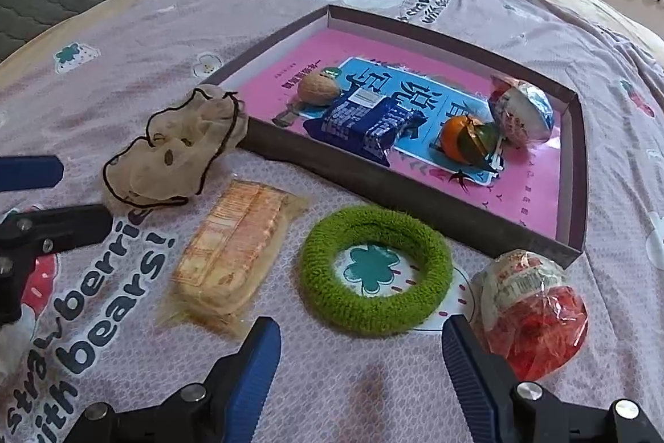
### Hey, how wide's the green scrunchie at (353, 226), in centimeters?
7.4cm.

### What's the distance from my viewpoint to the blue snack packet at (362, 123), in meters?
0.227m.

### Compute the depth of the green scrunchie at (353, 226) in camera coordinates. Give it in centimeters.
18.8cm.

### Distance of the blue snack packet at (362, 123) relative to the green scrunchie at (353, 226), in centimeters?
8.1cm.

